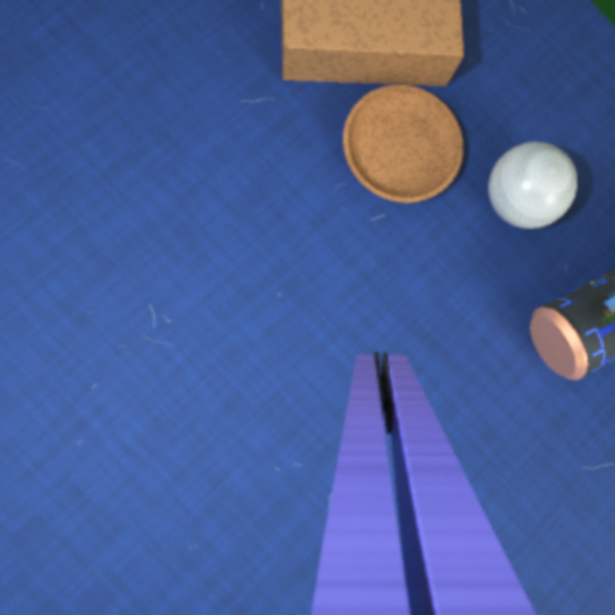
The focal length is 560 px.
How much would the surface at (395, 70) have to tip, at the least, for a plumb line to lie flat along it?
0°
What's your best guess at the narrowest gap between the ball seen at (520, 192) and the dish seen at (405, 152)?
2.2 centimetres
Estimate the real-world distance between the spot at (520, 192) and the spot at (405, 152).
8.8 centimetres
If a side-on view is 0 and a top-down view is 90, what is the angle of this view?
81°
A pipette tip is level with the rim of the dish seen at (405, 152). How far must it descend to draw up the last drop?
1.1 centimetres
